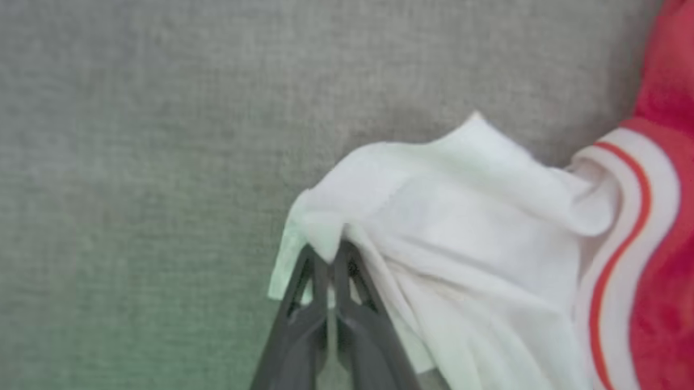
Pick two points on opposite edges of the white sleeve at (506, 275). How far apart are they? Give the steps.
Real size ≈ 7.7 cm
Endpoints: (426, 371), (597, 168)
Size in pixels = √((597 - 426)² + (371 - 168)²) = 265 px
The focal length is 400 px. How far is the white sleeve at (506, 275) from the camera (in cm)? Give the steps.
Distance from the camera = focal length · real size / size in pixels = 400 · 7.7 / 265 = 11.6 cm
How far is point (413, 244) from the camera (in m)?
0.105
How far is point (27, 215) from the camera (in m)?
0.100
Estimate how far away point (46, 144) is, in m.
0.100
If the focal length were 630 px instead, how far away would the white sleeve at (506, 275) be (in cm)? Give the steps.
Distance from the camera = focal length · real size / size in pixels = 630 · 7.7 / 265 = 18.3 cm
